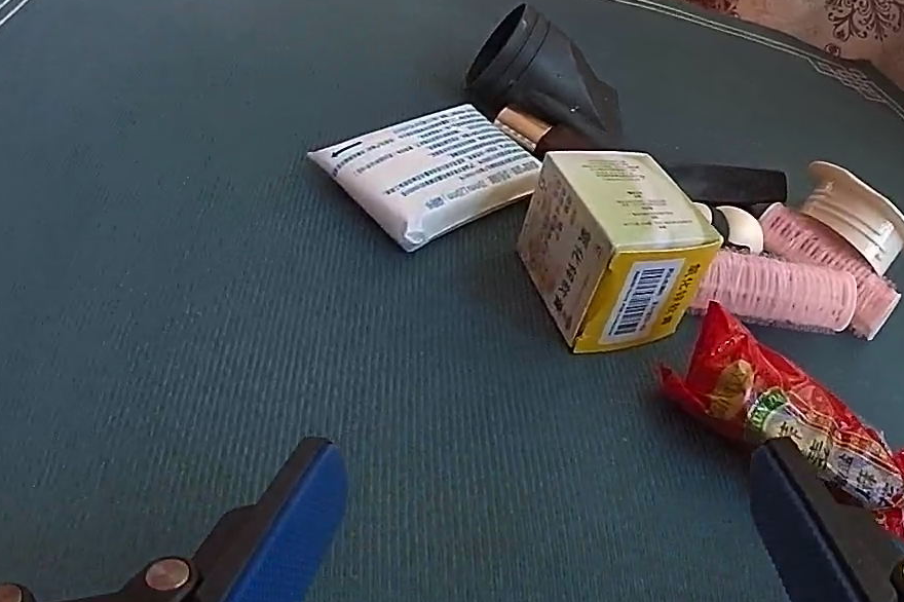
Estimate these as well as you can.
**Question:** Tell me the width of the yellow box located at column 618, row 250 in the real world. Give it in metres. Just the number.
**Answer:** 0.059

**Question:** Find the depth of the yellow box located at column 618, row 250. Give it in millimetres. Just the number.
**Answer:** 179

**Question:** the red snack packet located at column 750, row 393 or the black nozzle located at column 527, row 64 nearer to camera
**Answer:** red snack packet

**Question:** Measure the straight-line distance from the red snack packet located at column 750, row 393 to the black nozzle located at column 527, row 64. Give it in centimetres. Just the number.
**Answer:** 16.9

